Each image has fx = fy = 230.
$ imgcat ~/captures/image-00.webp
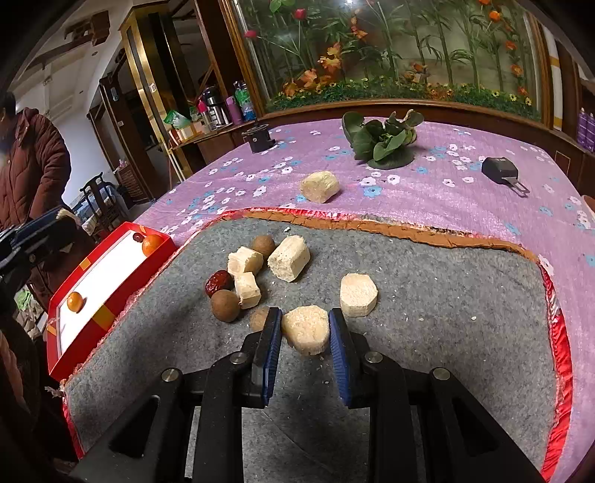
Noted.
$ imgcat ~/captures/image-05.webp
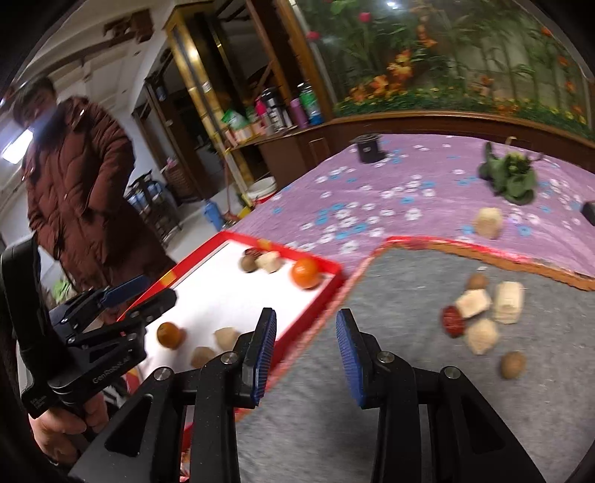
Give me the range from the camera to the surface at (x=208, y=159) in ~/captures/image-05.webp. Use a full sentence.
The surface at (x=208, y=159) in ~/captures/image-05.webp has a depth from the camera of 163.0 inches.
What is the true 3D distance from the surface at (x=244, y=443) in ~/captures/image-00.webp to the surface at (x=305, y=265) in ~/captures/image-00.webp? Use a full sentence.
The actual distance between the surface at (x=244, y=443) in ~/captures/image-00.webp and the surface at (x=305, y=265) in ~/captures/image-00.webp is close to 5.7 inches.
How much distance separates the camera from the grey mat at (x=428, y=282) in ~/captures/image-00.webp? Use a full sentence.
The distance from the camera to the grey mat at (x=428, y=282) in ~/captures/image-00.webp is 5.8 inches.
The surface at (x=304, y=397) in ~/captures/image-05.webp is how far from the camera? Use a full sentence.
Seen from the camera, the surface at (x=304, y=397) in ~/captures/image-05.webp lies at a depth of 6.2 inches.
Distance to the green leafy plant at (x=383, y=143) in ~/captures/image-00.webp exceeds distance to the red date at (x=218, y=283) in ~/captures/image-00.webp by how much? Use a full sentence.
How much farther the green leafy plant at (x=383, y=143) in ~/captures/image-00.webp is than the red date at (x=218, y=283) in ~/captures/image-00.webp from the camera: 4.7 inches.
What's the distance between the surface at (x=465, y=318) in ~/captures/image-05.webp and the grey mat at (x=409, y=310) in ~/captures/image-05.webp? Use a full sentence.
As the crow flies, the surface at (x=465, y=318) in ~/captures/image-05.webp to the grey mat at (x=409, y=310) in ~/captures/image-05.webp is 2.2 inches.
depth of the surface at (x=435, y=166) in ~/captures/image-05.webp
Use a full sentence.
The photo places the surface at (x=435, y=166) in ~/captures/image-05.webp at a depth of 15.3 inches.
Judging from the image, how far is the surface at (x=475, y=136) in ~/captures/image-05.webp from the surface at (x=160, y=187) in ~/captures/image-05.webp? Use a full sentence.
A straight line from the surface at (x=475, y=136) in ~/captures/image-05.webp to the surface at (x=160, y=187) in ~/captures/image-05.webp would be 149.6 inches long.
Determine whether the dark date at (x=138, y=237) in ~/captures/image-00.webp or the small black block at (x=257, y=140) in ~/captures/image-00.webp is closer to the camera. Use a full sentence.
Of the dark date at (x=138, y=237) in ~/captures/image-00.webp and the small black block at (x=257, y=140) in ~/captures/image-00.webp, the lower depth value goes to the dark date.
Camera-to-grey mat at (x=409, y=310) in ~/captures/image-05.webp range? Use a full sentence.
From where the picture was taken, the grey mat at (x=409, y=310) in ~/captures/image-05.webp is about 7.4 inches away.
